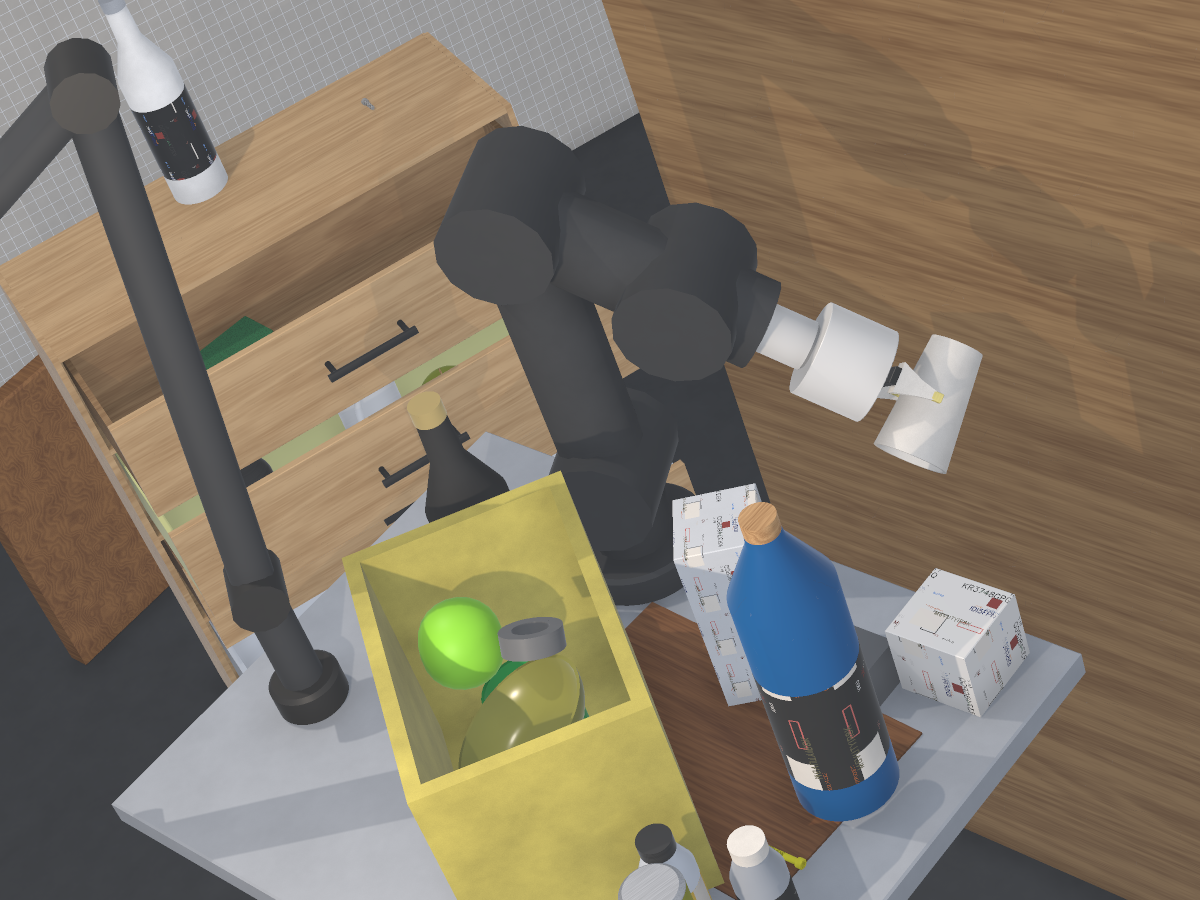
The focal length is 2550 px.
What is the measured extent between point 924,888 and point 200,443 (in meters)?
1.407

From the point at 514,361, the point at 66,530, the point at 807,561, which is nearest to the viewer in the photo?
the point at 807,561

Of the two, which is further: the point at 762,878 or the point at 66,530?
the point at 66,530

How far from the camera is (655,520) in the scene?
231.6 cm

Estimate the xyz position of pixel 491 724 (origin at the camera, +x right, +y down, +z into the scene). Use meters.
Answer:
(-0.090, 0.227, 2.104)

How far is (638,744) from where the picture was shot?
1.952m

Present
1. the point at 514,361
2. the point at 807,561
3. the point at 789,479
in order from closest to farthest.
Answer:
the point at 807,561 < the point at 789,479 < the point at 514,361

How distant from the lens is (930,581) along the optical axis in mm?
2153

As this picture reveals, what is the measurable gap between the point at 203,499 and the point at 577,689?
393 mm

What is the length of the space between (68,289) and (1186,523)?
58.90 inches

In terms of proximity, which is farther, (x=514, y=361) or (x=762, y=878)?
(x=514, y=361)

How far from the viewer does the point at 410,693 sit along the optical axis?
7.011ft

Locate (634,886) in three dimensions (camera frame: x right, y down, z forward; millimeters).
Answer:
(26, 329, 1923)

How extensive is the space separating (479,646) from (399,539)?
12.2 centimetres

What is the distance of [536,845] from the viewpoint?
1.991 meters

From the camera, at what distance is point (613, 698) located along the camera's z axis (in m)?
2.255

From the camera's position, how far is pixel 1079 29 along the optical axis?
2148mm

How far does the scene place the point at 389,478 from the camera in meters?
3.187

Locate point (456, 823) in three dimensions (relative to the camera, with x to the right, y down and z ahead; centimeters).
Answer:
(-11.0, 28.7, 195.5)

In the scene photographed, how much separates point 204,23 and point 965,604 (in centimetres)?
240.8

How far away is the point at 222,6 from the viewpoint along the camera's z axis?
417.3 centimetres

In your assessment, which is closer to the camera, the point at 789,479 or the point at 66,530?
the point at 789,479

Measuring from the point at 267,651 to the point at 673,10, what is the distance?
0.742m
